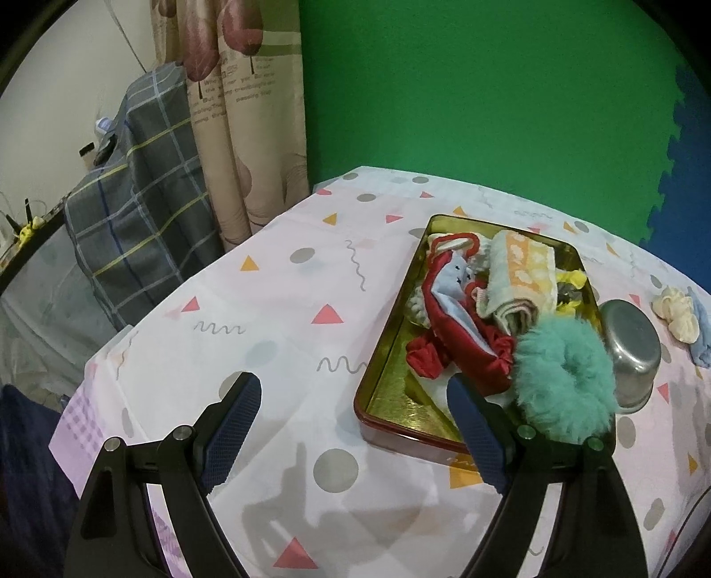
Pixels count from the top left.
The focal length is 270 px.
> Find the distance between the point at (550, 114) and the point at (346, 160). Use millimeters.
455mm or so.
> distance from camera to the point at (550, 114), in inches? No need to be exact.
11in from the camera.
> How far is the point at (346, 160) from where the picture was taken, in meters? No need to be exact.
I'd say 0.58m.
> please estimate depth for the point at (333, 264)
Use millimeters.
The camera is 309mm from the point at (333, 264).
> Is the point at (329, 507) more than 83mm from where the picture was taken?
yes
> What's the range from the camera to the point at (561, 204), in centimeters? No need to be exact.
It's 37cm away.
